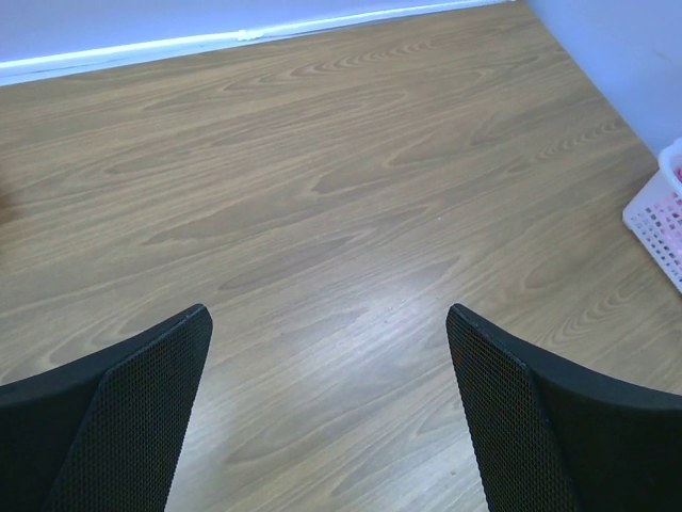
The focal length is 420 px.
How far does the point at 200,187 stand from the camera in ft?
1.479

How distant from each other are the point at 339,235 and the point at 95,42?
0.364 m

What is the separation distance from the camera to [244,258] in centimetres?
43.0

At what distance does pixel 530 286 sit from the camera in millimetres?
498

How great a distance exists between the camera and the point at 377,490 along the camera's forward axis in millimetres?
371

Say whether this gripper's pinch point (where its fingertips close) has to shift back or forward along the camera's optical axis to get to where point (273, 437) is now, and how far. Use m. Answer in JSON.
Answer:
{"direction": "forward", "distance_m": 0.219}

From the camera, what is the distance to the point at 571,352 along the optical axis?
1.557 feet

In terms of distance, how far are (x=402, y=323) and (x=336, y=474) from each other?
158 millimetres

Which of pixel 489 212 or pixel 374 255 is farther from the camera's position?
pixel 489 212

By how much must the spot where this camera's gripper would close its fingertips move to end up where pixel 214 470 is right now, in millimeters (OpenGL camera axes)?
(-102, -157, -199)

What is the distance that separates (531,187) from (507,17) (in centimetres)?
35.9

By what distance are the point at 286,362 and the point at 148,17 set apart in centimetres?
43.0

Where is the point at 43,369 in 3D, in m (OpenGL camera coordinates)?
(-0.254, -0.092, -0.349)

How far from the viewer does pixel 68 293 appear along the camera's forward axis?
0.377m

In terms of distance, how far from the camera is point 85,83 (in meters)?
0.470

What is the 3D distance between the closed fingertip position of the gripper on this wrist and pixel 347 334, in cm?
27.9

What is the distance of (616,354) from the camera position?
19.20 inches

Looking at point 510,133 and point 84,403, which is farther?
point 510,133

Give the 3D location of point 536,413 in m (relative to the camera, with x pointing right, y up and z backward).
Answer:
(0.038, -0.030, -0.081)

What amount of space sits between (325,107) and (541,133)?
327mm

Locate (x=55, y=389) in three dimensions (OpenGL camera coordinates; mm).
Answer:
(-52, -23, -74)

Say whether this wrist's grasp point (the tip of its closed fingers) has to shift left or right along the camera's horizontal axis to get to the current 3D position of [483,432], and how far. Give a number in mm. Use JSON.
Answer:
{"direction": "right", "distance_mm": 44}

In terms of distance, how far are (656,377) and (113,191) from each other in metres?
0.646

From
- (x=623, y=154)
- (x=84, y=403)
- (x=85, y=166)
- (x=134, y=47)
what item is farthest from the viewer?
(x=623, y=154)

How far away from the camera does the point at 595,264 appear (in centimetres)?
53.6

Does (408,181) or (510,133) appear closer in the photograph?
(408,181)

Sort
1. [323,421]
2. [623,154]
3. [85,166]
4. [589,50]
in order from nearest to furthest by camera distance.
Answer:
[323,421] < [85,166] < [623,154] < [589,50]
